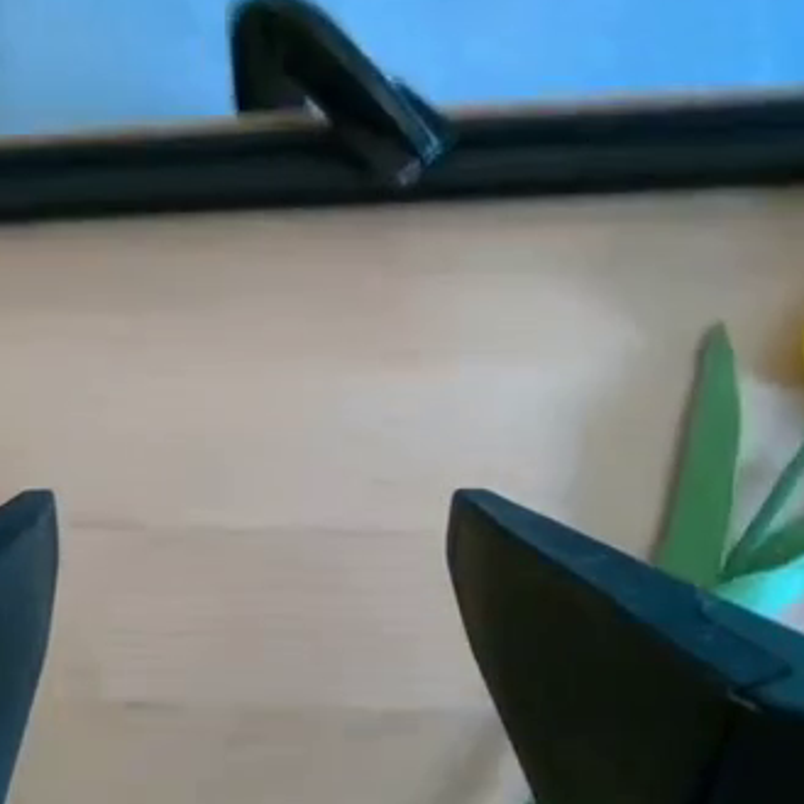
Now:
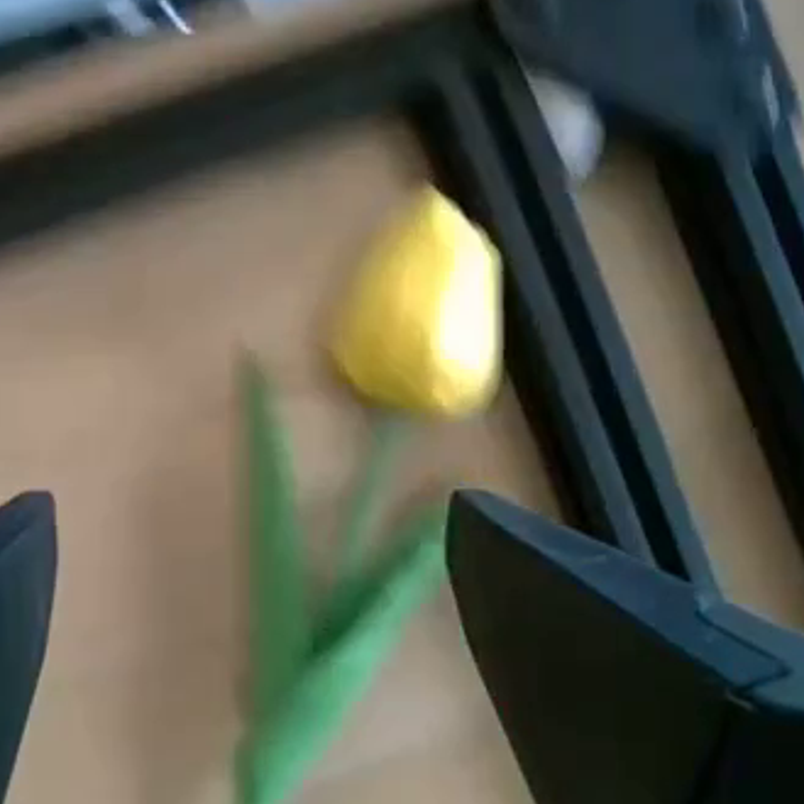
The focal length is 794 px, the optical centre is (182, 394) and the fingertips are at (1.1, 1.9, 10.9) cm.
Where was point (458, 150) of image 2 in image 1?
out of view
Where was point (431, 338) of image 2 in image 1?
out of view
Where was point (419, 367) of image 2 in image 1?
out of view
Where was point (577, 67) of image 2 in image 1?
out of view
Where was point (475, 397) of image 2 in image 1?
out of view
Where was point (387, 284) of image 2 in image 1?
out of view
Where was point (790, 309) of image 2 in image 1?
out of view
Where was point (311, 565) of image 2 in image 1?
[740, 517]
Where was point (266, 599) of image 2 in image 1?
[686, 527]
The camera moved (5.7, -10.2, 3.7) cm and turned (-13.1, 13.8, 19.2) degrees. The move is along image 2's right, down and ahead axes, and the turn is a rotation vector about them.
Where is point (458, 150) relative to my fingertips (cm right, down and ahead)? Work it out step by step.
In image 1: out of view, so can't triangulate
Depth by eye ≈ 19.8 cm
Right of the camera = (x - centre x) · depth / focal length = (458 - 182) · 19.8 / 794 = 6.9 cm
Down from the camera = (y - centre y) · depth / focal length = (150 - 394) · 19.8 / 794 = -6.1 cm
Offset = (right, down, depth) - fingertips = (6.9, -6.1, 19.8) - (1.1, 1.9, 10.9) = (5.8, -8.0, 8.9) cm
Between the fingers? no
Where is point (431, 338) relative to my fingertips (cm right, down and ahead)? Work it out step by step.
In image 1: out of view, so can't triangulate
Depth by eye ≈ 18.6 cm
Right of the camera = (x - centre x) · depth / focal length = (431 - 182) · 18.6 / 794 = 5.8 cm
Down from the camera = (y - centre y) · depth / focal length = (338 - 394) · 18.6 / 794 = -1.3 cm
Offset = (right, down, depth) - fingertips = (5.8, -1.3, 18.6) - (1.1, 1.9, 10.9) = (4.7, -3.2, 7.7) cm
Between the fingers? no
